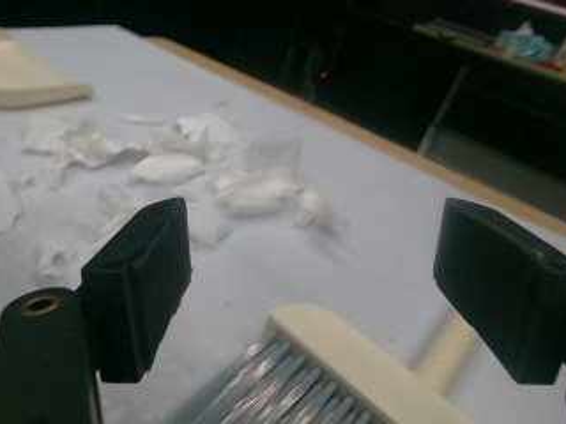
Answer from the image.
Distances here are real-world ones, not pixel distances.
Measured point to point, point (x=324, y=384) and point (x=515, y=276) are 134 mm apart.
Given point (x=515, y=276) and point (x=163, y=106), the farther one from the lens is point (x=163, y=106).
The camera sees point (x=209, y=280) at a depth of 238 mm.
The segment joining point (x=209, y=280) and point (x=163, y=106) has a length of 260 mm.
